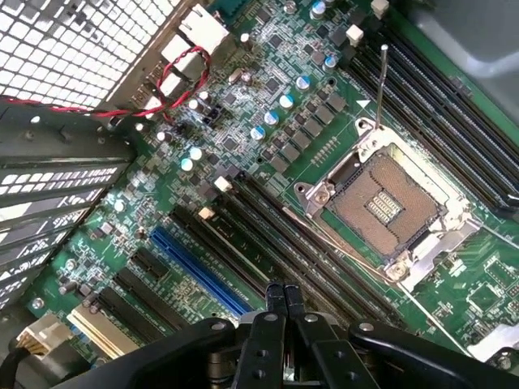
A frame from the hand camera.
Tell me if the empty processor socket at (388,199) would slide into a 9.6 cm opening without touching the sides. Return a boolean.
True

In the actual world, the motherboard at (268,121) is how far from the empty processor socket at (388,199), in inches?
The distance is about 3.6 in.

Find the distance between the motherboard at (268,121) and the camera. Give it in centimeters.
19.7 cm, roughly.

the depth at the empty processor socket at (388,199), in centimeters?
Maybe 20.5 cm.

